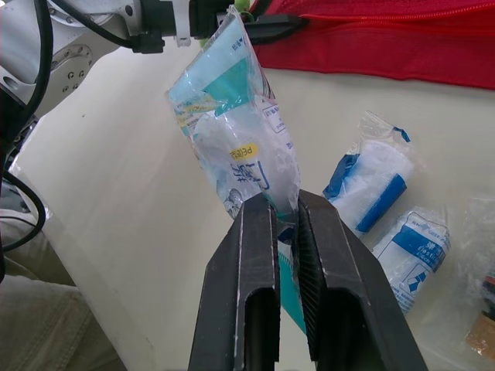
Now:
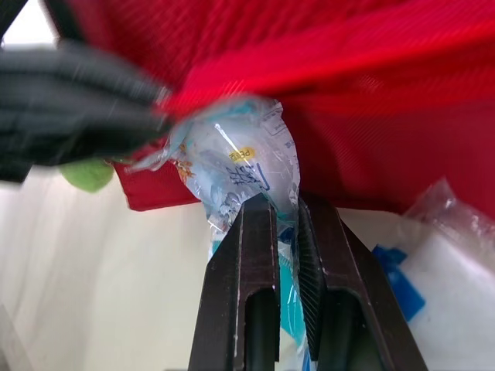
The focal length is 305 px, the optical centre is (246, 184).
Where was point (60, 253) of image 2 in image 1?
[141, 193]
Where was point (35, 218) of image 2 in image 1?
[120, 169]
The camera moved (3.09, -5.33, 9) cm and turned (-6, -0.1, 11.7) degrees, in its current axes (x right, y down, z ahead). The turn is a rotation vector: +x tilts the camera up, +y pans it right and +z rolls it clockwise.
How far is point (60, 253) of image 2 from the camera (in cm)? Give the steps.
Match in image 1: (141, 193)
Lens distortion: small
With the camera's turn undone = (141, 193) rotated by (6, 0.1, -11.7) degrees = (142, 182)
Disparity in x = 142 − 60 = 82 px
Pixels from centre = 142 − 246 = -104 px
Depth = (focal length × move right − pixels from centre × move ahead) ÷ disparity = (305 × 3.09 − (-104) × 9) ÷ 82 = (942.45 − (-936)) ÷ 82 = 1878.45 ÷ 82 = 22.9 cm
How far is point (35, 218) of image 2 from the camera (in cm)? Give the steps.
Match in image 1: (120, 169)
Lens distortion: small
With the camera's turn undone = (120, 169) rotated by (6, 0.1, -11.7) degrees = (116, 163)
Disparity in x = 116 − 35 = 81 px
Pixels from centre = 116 − 246 = -130 px
Depth = (focal length × move right − pixels from centre × move ahead) ÷ disparity = (305 × 3.09 − (-130) × 9) ÷ 81 = (942.45 − (-1170)) ÷ 81 = 2112.45 ÷ 81 = 26.1 cm
